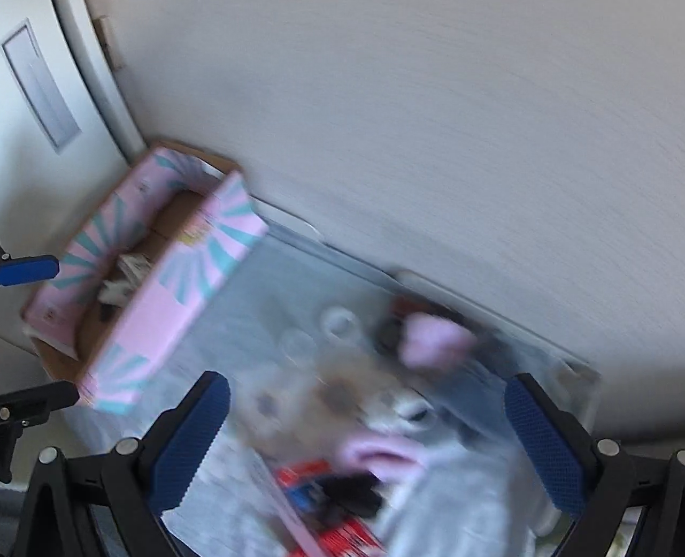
> Depth order question: does the surface at (376, 374) come after the red packet at (338, 549) going away from the camera? Return a boolean.
true
> What's the 3D distance the surface at (376, 374) to the surface at (561, 56) in inches?
The estimated distance from the surface at (561, 56) to the surface at (376, 374) is 13 inches.
> Length of the straight line joining the surface at (227, 230) and the red packet at (338, 549) in inches?
The Euclidean distance from the surface at (227, 230) to the red packet at (338, 549) measures 14 inches.
> Say how much deeper the surface at (227, 230) sits than the surface at (348, 175). I need it in inches.
The extra depth of the surface at (227, 230) over the surface at (348, 175) is 3 inches.
> Please report the distance between the lens and the surface at (266, 427). I need it in inches.
In camera coordinates, the surface at (266, 427) has a depth of 12 inches.
> The surface at (340, 542) — depth in inches?
The depth of the surface at (340, 542) is 9 inches.
> What's the as-the-crow-flies distance from the surface at (266, 427) to the surface at (348, 175) in inches?
The distance of the surface at (266, 427) from the surface at (348, 175) is about 10 inches.
